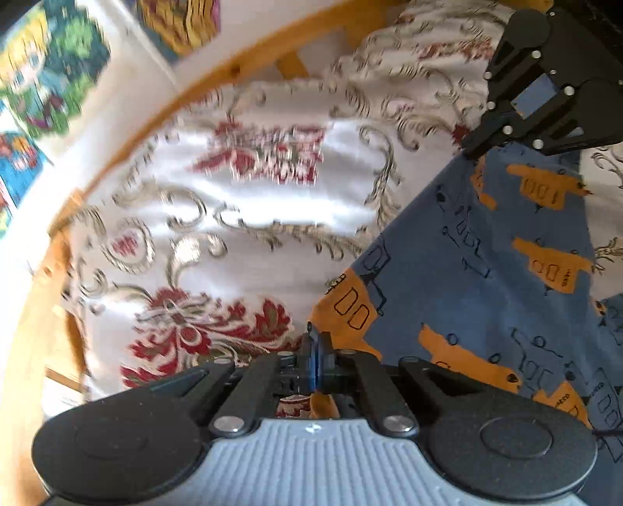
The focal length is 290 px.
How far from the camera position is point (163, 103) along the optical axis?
46.2cm

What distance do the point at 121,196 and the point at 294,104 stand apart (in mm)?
264

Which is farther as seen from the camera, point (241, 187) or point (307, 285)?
point (241, 187)

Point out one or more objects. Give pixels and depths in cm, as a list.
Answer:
- pants [486, 272]: 22.2 cm

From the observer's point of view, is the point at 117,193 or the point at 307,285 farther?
the point at 117,193

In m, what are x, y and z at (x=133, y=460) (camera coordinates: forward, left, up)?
(0.040, 0.036, -0.038)

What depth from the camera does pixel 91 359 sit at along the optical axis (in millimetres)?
210

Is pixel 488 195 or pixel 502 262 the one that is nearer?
pixel 502 262

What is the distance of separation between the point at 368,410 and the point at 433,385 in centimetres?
2.2

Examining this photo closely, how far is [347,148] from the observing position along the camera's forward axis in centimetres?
30.1

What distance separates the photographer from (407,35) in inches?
16.39

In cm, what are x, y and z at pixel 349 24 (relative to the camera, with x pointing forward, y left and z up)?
(48.4, -8.1, 56.3)

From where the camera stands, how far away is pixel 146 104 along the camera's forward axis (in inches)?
17.48

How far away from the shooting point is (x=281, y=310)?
220 millimetres

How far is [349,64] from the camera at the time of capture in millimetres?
440

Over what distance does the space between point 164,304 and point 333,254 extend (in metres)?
0.159

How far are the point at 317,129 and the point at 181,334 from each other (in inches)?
9.93

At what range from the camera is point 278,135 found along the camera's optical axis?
0.309 metres
